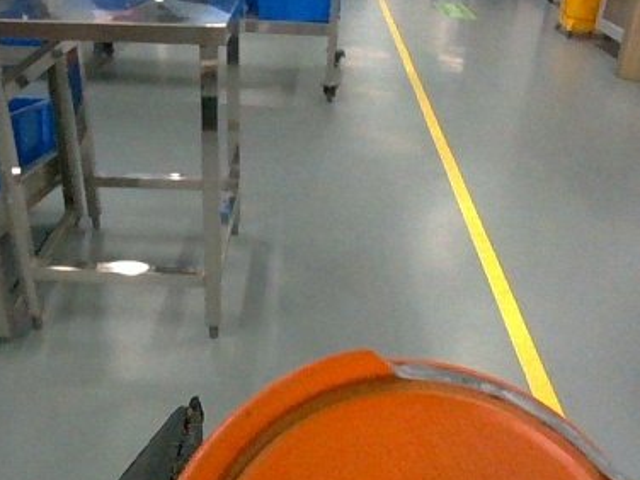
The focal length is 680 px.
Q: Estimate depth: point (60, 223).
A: 2.15 m
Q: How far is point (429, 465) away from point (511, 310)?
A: 2.02 m
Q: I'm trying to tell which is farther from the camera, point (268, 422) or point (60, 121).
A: point (60, 121)
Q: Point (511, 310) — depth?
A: 2.01 m
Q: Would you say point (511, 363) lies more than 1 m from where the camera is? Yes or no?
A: yes
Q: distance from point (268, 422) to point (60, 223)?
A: 2.24 m
